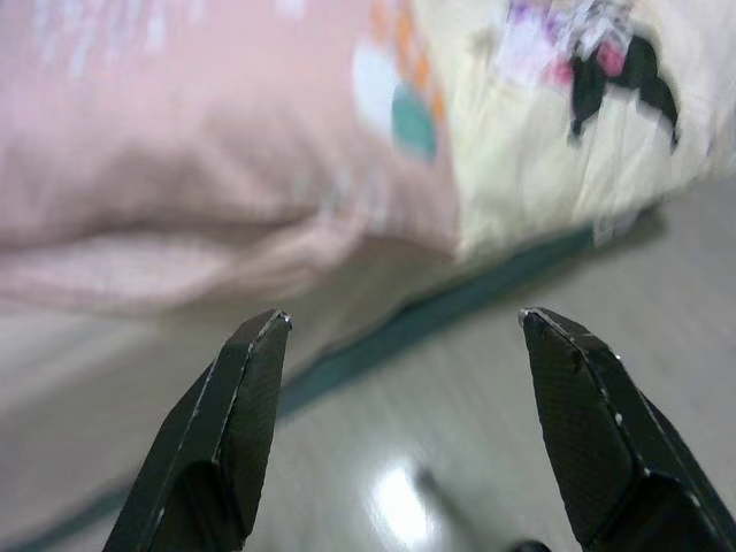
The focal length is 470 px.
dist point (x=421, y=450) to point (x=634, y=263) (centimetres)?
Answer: Best guess: 57.3 cm.
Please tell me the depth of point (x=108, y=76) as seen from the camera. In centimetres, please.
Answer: Looks like 31.6 cm.
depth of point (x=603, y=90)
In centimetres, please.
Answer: Depth: 52.8 cm.
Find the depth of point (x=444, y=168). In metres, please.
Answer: Maybe 0.362 m.
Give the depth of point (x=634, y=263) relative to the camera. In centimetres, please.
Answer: Estimated at 93.1 cm.
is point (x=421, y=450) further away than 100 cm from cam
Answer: no
